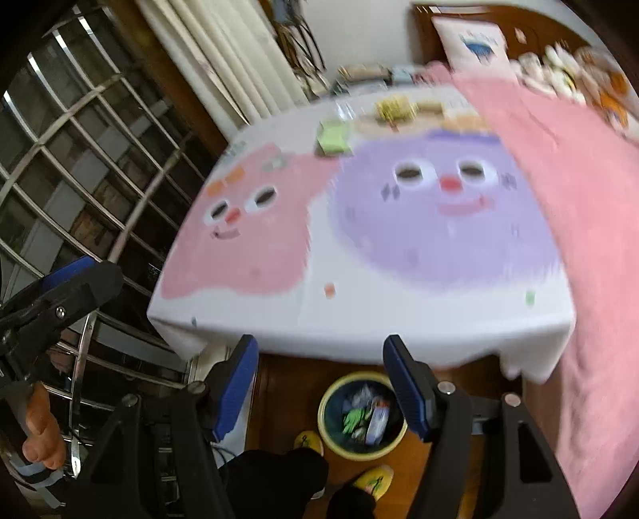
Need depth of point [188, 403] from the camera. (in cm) 6.3 centimeters
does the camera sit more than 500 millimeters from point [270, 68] yes
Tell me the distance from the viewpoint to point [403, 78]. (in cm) 80.0 centimeters
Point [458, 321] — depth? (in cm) 21.0 centimeters
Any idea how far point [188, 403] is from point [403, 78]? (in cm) 126.3 centimeters
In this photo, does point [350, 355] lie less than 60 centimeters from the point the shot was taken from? yes
